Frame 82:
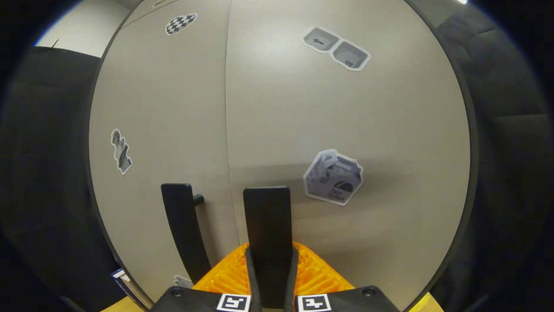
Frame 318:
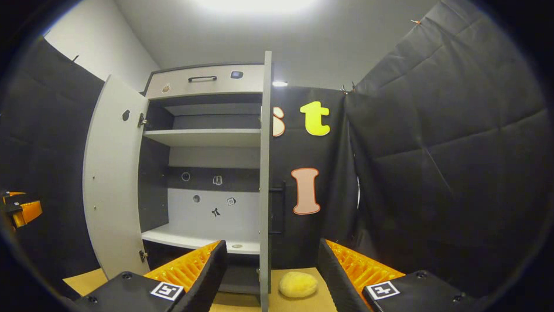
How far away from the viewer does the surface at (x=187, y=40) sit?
~141.3 cm
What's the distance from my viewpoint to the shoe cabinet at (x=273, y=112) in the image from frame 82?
~13.5 cm
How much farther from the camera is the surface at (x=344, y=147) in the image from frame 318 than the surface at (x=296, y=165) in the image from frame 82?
102.5 cm
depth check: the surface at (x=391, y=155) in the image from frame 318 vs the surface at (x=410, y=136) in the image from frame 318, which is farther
the surface at (x=391, y=155) in the image from frame 318
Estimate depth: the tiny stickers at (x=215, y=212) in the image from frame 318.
~76.9 cm
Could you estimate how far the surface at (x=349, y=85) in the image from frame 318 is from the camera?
~144.5 cm
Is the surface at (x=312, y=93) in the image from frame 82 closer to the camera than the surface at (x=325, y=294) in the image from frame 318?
yes
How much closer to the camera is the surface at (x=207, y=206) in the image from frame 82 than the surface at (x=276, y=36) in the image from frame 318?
122.8 cm
